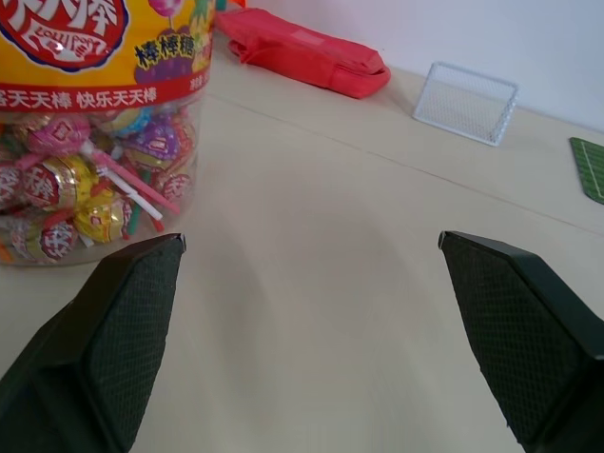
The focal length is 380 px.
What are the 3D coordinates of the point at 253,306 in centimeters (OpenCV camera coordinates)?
(-2.3, 3.8, 17.8)

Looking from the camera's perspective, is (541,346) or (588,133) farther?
(588,133)

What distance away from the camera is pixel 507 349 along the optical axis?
7.3 cm

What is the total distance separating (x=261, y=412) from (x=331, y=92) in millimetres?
420

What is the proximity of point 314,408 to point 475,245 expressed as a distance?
93 millimetres

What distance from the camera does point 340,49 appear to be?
0.460 metres

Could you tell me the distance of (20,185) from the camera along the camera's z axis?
14.4 cm

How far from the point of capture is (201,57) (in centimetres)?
16.3

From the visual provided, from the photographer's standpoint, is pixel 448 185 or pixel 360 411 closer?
pixel 360 411

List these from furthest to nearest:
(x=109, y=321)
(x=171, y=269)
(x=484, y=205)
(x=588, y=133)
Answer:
(x=588, y=133) → (x=484, y=205) → (x=171, y=269) → (x=109, y=321)

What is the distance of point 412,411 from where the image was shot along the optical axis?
146mm

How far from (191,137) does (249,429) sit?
138 millimetres

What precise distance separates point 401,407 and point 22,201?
0.173 metres

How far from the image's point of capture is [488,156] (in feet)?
1.327

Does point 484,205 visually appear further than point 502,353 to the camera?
Yes

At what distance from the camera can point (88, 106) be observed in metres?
0.134

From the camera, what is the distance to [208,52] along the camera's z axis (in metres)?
0.171

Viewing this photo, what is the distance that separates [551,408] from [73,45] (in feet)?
0.517

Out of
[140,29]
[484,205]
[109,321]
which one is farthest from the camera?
[484,205]

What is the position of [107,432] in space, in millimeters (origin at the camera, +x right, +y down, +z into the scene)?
(-32, 34, 62)

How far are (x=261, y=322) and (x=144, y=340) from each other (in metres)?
0.101

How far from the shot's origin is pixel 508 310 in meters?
0.073

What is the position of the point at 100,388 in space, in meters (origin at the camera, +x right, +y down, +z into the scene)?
(-0.032, 0.026, 0.059)
